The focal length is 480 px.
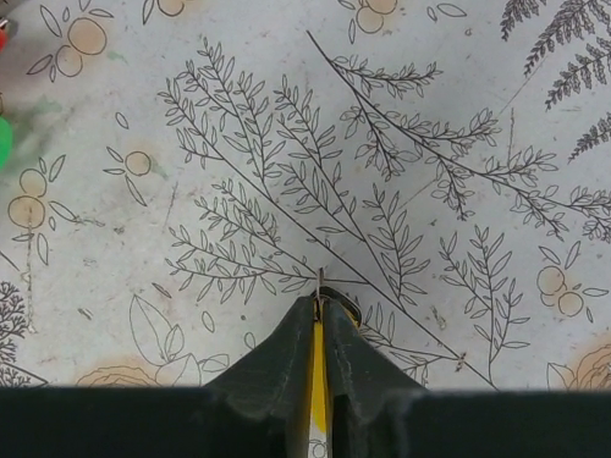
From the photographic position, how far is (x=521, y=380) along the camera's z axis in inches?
6.08

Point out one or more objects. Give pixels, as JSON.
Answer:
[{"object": "yellow key", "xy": [317, 373]}]

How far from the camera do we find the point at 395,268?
0.155 m

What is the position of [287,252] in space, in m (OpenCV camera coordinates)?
(-0.006, 0.008, 0.157)

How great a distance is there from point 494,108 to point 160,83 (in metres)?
0.106

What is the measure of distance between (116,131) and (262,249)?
0.061 m

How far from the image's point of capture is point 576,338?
153 mm

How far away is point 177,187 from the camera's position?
158 millimetres

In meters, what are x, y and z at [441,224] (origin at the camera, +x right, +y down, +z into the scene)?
(0.044, -0.002, 0.153)

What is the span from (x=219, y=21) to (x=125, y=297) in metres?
0.095

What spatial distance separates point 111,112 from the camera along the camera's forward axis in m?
0.157

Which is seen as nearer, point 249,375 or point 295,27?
point 249,375

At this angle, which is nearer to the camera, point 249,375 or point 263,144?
point 249,375

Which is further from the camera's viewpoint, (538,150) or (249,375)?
(538,150)

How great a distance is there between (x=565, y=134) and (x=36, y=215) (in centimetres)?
17.4

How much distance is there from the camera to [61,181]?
0.525 ft

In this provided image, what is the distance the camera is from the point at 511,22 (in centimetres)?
14.8

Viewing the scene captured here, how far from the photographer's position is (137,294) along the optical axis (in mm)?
161
